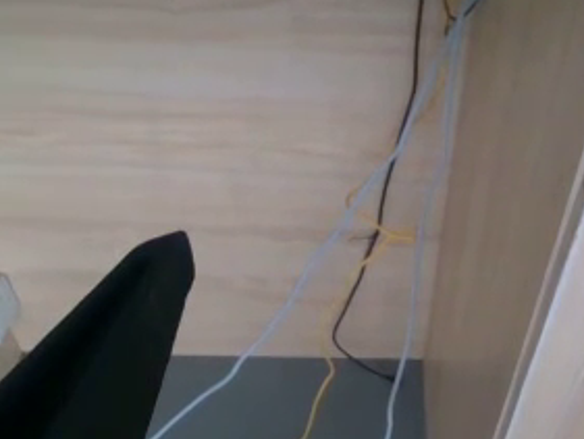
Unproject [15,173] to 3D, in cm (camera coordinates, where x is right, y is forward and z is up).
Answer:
(-40.9, 114.1, 6.4)

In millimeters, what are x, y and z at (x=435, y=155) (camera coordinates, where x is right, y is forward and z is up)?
(215, 998, 93)

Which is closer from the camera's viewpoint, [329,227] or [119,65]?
[119,65]

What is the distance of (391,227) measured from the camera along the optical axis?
1.106m

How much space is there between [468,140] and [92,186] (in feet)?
1.984

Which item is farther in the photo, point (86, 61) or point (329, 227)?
point (329, 227)

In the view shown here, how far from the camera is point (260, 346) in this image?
1.351 m

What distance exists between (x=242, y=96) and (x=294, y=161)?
124 mm

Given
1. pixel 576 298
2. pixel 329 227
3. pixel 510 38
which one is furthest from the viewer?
pixel 329 227

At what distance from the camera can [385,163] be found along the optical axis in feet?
3.370

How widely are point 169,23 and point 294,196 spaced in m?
0.309

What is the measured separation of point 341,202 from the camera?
1093mm

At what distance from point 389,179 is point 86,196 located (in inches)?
18.92

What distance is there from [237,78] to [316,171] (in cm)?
18.2

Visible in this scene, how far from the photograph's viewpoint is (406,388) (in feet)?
4.203

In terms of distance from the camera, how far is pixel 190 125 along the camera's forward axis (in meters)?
1.041

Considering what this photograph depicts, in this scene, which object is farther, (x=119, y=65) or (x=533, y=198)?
(x=119, y=65)

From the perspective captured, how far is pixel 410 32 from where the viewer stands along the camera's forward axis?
892mm

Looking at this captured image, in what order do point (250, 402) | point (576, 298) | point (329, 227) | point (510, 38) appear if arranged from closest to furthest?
point (576, 298)
point (510, 38)
point (329, 227)
point (250, 402)

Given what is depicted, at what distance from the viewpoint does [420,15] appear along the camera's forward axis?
2.871 feet

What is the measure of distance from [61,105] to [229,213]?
283 millimetres

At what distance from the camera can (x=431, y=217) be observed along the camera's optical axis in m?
1.081

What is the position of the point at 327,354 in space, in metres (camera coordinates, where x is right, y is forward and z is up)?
(0.077, 1.354, -0.272)
